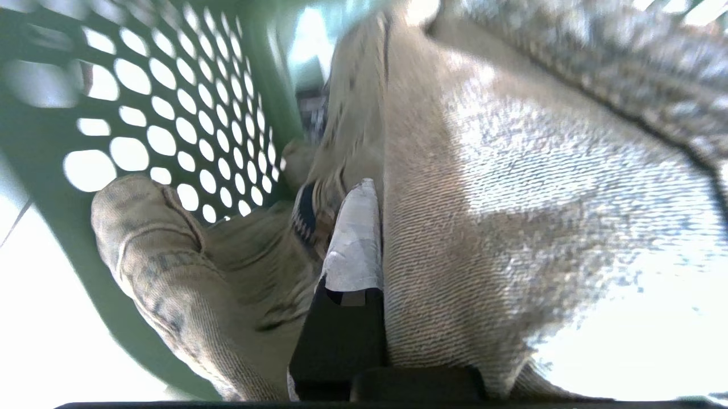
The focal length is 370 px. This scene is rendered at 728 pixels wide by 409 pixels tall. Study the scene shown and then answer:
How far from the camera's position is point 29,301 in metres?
0.499

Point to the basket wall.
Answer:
(170, 113)
